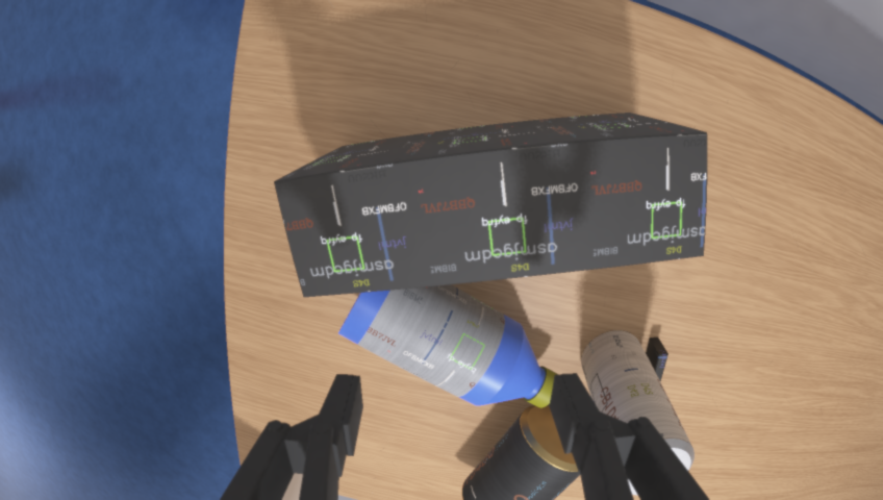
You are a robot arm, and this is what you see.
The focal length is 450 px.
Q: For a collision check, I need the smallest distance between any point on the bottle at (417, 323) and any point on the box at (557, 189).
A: 0.4 inches
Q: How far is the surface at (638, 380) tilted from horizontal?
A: 90 deg
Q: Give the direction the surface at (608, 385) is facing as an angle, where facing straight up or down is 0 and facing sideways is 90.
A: 90 deg
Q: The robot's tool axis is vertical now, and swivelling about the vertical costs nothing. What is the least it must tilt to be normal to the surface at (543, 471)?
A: 18 deg
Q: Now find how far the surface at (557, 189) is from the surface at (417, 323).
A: 5.2 inches
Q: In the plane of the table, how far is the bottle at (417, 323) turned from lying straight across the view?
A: 31 deg
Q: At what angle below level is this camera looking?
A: 68 deg
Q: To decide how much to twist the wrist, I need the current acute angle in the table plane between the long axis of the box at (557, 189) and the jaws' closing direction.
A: 9 deg
